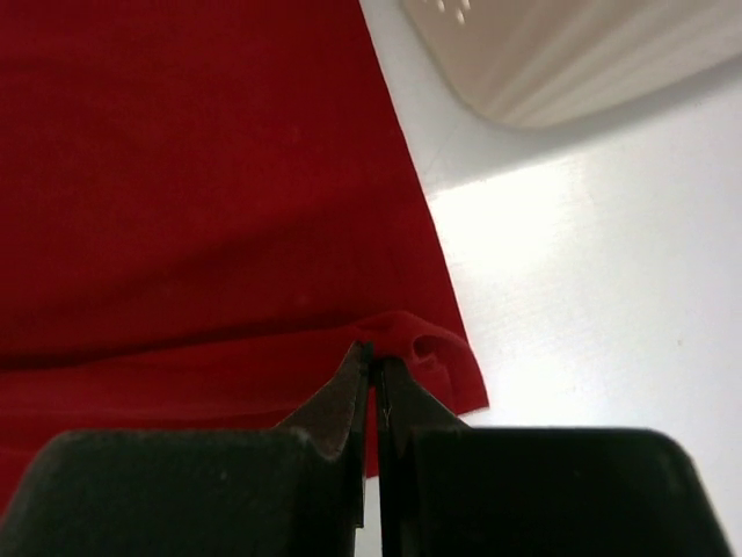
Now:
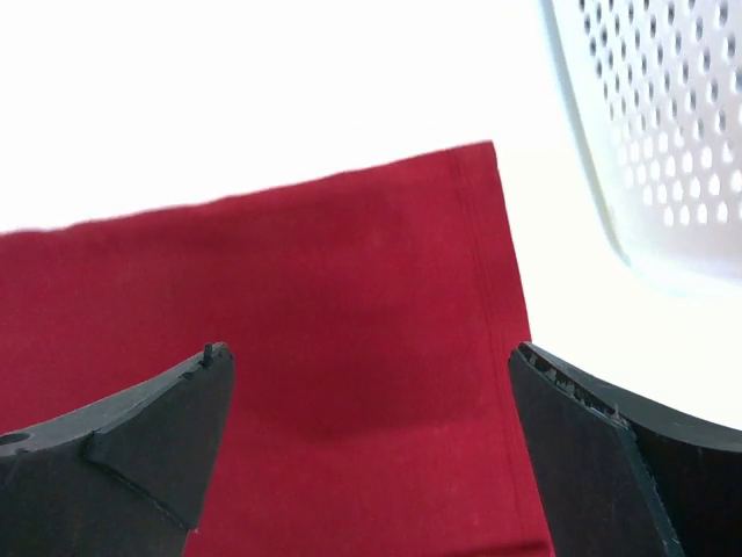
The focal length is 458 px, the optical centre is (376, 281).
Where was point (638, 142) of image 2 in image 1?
out of view
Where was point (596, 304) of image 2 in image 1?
[454, 169]
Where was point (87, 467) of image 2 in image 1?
on the gripper
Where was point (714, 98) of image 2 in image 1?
out of view
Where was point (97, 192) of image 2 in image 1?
out of view
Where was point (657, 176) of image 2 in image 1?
out of view
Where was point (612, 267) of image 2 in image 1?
[463, 122]
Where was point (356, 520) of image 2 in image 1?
hidden
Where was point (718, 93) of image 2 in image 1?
out of view
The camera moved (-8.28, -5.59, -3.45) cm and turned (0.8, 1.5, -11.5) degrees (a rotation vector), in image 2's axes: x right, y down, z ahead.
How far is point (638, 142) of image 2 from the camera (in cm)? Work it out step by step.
Match in image 1: out of view, so can't triangulate
Depth ~ 19.6 cm
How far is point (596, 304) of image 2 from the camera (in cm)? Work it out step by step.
Match in image 1: (454, 169)
Lens distortion: small
Without the rotation = (454, 169) rotated by (-0.8, -1.5, 11.5) degrees = (461, 193)
Shift in x = 461 - 596 = -135 px
Pixels from centre = 461 - 376 = 85 px
Depth = (focal length * move right - pixels from centre * move ahead) / shift = (458 * (-8.28) - 85 * (-3.45)) / (-135) = (-3792.24 - (-293.25)) / (-135) = -3498.99 / (-135) = 25.9 cm
